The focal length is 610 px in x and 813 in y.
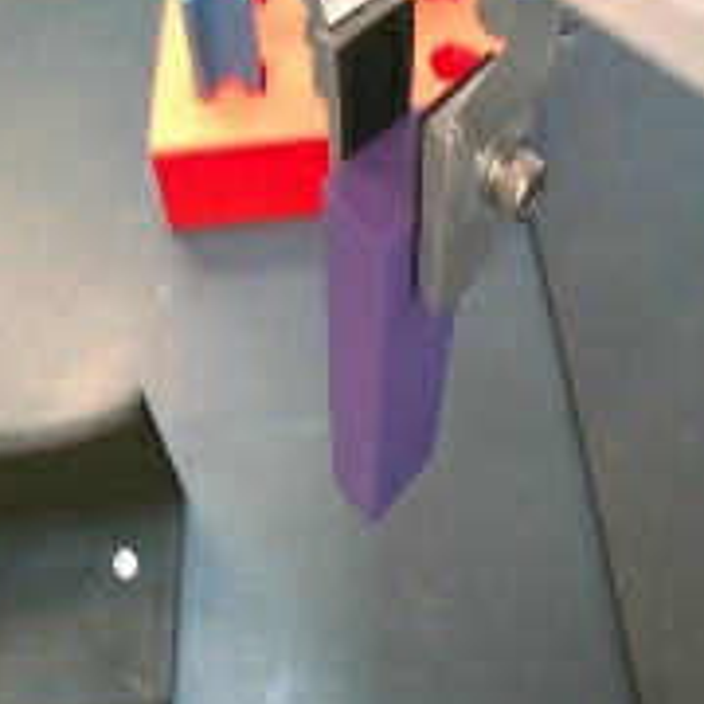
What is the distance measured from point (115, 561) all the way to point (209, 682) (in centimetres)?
6.3

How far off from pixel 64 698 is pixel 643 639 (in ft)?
0.83

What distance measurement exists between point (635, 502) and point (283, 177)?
0.24 m

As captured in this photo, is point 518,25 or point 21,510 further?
point 21,510

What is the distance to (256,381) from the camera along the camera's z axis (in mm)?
345

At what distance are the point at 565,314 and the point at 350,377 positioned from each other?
21.3 centimetres

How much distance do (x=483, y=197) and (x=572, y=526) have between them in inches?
8.77

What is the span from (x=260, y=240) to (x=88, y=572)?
0.18 m

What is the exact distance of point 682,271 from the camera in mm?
294

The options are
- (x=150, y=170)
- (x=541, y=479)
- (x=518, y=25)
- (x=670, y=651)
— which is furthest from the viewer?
(x=150, y=170)

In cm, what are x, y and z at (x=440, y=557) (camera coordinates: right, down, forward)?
(4.4, 7.6, 29.8)

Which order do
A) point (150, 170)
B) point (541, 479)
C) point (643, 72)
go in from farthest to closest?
point (150, 170) > point (643, 72) > point (541, 479)

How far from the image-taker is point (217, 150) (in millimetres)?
359

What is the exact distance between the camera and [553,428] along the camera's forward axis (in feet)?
1.07

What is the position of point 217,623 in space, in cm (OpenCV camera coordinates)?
(-6.3, 9.5, 28.7)

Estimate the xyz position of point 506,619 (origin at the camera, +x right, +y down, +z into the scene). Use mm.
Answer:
(73, 95, 284)

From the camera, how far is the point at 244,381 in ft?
1.13

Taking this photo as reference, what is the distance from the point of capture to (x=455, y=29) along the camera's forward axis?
0.40m

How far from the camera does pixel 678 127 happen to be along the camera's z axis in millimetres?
316

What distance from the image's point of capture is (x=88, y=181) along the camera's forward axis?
1.364 ft

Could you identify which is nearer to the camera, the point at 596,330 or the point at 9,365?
the point at 596,330

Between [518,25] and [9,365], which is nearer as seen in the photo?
[518,25]

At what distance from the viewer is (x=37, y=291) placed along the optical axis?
376 millimetres
